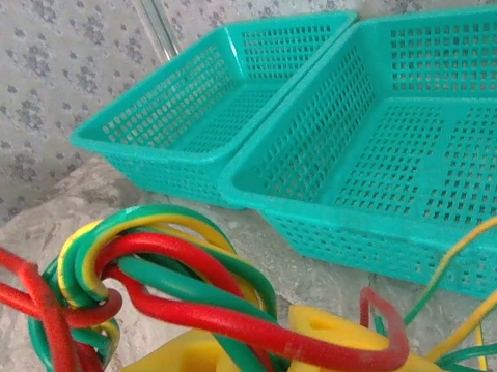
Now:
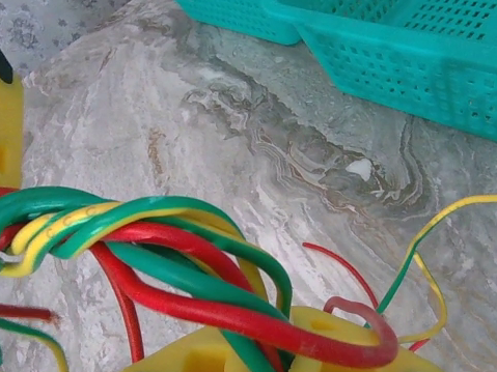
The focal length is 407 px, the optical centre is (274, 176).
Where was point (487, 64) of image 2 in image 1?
[444, 244]
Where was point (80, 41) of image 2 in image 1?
[19, 218]
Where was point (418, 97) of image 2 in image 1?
[378, 260]
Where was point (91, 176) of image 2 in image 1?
out of view
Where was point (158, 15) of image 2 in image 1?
[103, 185]
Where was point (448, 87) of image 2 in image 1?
[407, 254]
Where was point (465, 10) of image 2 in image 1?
[395, 166]
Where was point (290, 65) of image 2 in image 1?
[245, 230]
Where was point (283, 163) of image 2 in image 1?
hidden
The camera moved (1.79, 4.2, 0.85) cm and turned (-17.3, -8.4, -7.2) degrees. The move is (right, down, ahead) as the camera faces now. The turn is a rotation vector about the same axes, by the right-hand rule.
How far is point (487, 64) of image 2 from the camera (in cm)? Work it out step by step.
Match in image 1: (444, 244)
Lens distortion: small
With the camera's turn undone = (444, 244) rotated by (17.3, 8.4, 7.2) degrees = (514, 147)
Shift in y = 147 − 64 = 83 px
Pixels from centre = 147 − 176 = -29 px
Depth = (focal length × move down − pixels from centre × move ahead) / shift = (407 × 4.2 − (-29) × 0.85) / 83 = (1709.4 − (-24.65)) / 83 = 1734.05 / 83 = 20.9 cm
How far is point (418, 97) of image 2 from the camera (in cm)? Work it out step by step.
Match in image 1: (378, 260)
Lens distortion: small
With the camera's turn undone = (378, 260) rotated by (17.3, 8.4, 7.2) degrees = (438, 154)
Shift in y = 154 − 97 = 57 px
Pixels from centre = 154 − 176 = -22 px
Depth = (focal length × move down − pixels from centre × move ahead) / shift = (407 × 4.2 − (-22) × 0.85) / 57 = (1709.4 − (-18.7)) / 57 = 1728.1 / 57 = 30.3 cm
